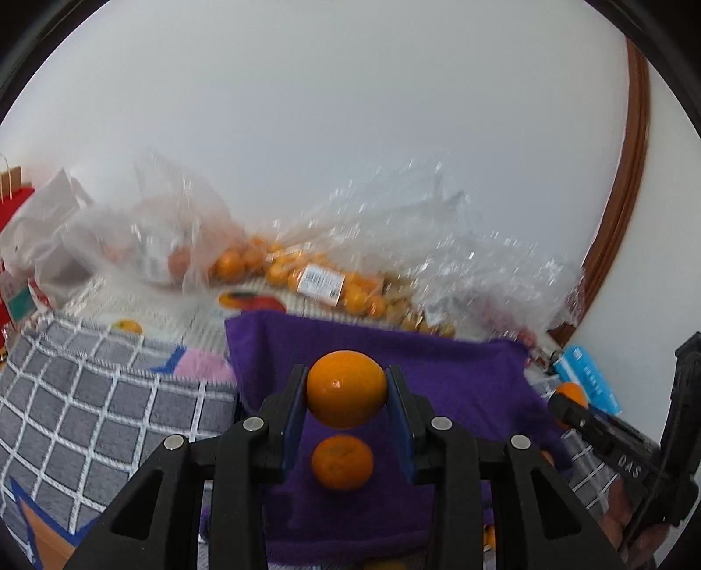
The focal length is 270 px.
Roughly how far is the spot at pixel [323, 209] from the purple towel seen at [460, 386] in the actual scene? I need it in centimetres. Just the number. 27.6
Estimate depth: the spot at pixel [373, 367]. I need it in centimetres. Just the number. 10.8
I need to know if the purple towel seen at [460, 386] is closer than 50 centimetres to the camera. Yes
